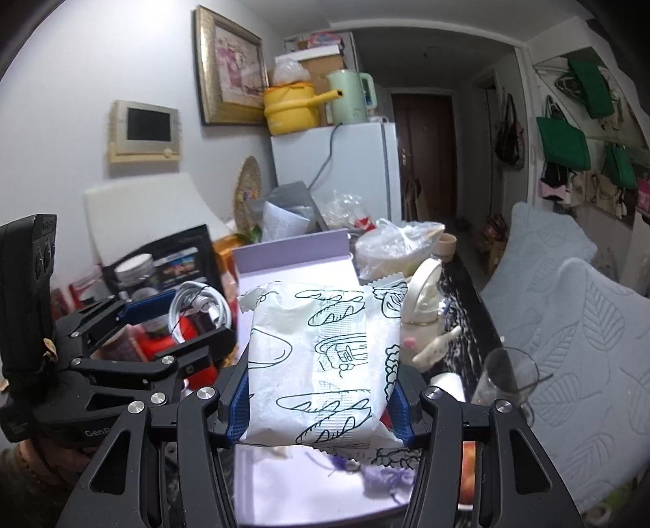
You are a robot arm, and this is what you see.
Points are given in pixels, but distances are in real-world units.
Operator: Measure the straight-line distance from pixel (466,167) to pixel (457,223). Tell me briefly.
Robot: Pixel (466,167) and pixel (457,223) sit about 82.8 cm from each other.
Operator: Measure the straight-line distance from pixel (341,99) to pixel (149,93). Tell me briefly.
Robot: Pixel (341,99) and pixel (149,93) sit about 69.3 cm from each other.
Operator: Measure the straight-line distance from pixel (397,301) to pixel (116,312). Tell me briefly.
Robot: Pixel (397,301) and pixel (116,312) sit about 19.4 cm from each other.
Operator: Can you tell me which is farther away, pixel (295,325) or pixel (457,223)? Answer in a sentence.
Robot: Of pixel (295,325) and pixel (457,223), the one with the larger depth is pixel (457,223).
